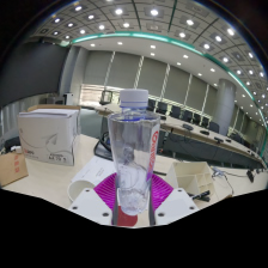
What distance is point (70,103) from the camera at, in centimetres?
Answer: 350.3 cm
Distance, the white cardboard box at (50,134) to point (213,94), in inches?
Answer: 284.7 in
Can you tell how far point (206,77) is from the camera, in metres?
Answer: 3.659 m
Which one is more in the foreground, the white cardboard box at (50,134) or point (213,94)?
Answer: The white cardboard box at (50,134)
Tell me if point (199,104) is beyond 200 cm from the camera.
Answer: Yes
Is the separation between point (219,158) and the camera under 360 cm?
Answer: Yes
